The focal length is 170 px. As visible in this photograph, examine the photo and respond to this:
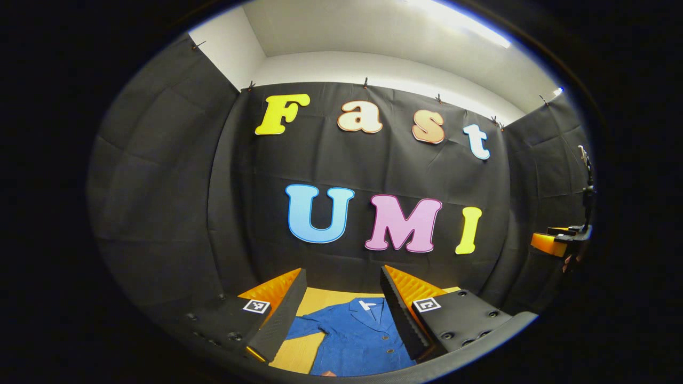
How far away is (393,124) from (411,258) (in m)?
0.783

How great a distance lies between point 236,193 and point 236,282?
2.049ft

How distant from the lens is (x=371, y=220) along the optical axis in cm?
77.4

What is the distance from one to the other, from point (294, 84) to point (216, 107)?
1.725ft

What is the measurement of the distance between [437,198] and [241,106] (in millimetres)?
1322

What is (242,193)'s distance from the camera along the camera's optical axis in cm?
82.4

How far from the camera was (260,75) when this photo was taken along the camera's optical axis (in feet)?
3.026

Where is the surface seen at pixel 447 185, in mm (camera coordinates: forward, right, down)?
(750, 541, -56)

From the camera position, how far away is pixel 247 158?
822mm

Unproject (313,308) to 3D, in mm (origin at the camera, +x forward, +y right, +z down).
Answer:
(606, -125, 575)

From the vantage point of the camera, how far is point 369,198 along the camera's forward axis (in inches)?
30.70

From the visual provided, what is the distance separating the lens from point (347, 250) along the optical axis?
775 mm

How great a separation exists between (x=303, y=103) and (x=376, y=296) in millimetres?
1277

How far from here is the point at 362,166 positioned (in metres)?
0.786

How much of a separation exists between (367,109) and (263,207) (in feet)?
2.659

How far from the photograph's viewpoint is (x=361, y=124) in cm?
80.2

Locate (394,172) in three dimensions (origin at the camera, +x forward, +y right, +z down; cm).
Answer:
(76.8, 24.8, -12.3)

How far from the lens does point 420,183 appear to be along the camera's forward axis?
2.484 ft
